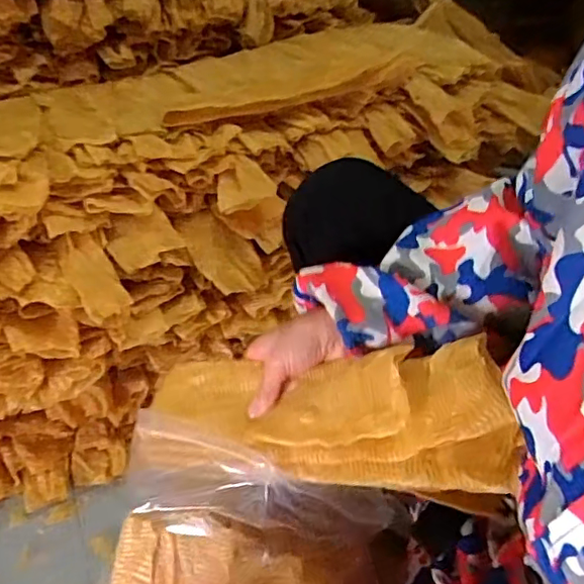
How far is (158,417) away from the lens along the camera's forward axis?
510mm

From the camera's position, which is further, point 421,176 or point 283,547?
point 421,176

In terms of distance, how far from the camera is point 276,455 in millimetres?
457

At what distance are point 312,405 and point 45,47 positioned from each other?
78.3 cm

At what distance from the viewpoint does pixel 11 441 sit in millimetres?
761

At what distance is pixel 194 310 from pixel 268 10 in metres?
0.566

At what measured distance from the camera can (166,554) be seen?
484 millimetres

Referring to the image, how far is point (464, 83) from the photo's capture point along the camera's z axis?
0.876m

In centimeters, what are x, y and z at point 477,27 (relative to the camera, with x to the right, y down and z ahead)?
(34.7, -49.4, 108.8)

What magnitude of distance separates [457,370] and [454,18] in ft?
2.911

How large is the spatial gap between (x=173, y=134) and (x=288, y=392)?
16.06 inches

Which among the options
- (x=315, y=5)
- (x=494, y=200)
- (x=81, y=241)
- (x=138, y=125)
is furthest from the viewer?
(x=315, y=5)

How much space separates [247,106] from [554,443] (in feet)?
1.932

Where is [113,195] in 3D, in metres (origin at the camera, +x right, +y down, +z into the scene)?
(-0.211, -0.114, 0.690)

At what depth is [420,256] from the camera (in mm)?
465

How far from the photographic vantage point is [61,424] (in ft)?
2.541

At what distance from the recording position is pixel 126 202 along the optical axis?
0.694 m

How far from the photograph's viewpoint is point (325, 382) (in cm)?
46.8

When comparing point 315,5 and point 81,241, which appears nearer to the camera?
point 81,241

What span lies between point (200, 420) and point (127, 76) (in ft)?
2.148

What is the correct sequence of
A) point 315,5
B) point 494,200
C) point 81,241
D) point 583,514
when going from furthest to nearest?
point 315,5, point 81,241, point 494,200, point 583,514

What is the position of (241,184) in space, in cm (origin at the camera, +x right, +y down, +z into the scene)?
(-6.0, -13.0, 70.3)
